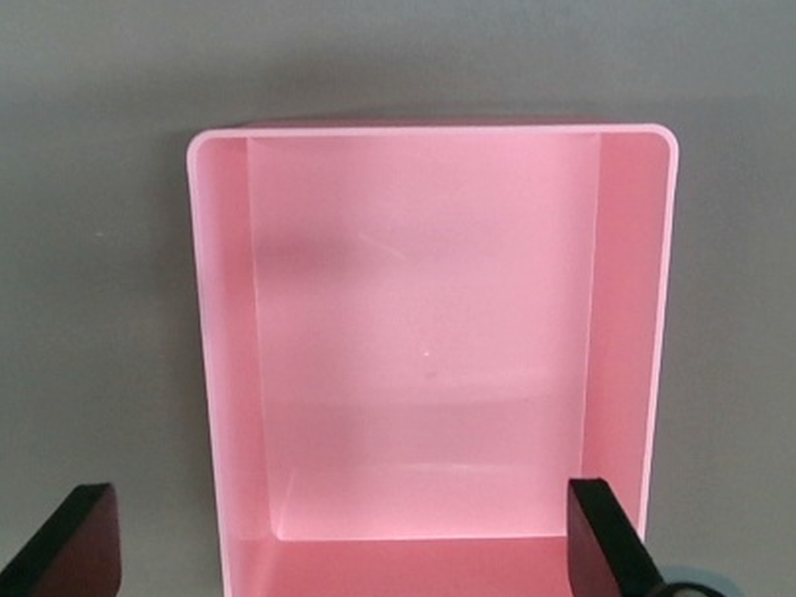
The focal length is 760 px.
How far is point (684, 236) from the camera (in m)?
0.488
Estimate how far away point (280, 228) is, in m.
0.484
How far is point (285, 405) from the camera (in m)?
0.516
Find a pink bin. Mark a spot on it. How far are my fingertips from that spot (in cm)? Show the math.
Where the fingertips would meet: at (343, 493), depth: about 16.4 cm
Pink bin: at (435, 297), depth: about 49.6 cm
Forward = object depth - fingertip depth = 49.6 - 16.4 = 33.2 cm
Right of the fingertips: about 3.8 cm
Down from the fingertips: about -0.7 cm
Total distance = sqrt(forward^2 + right^2 + down^2) = sqrt(33.2^2 + 3.8^2 + (-0.7)^2) = 33.4 cm
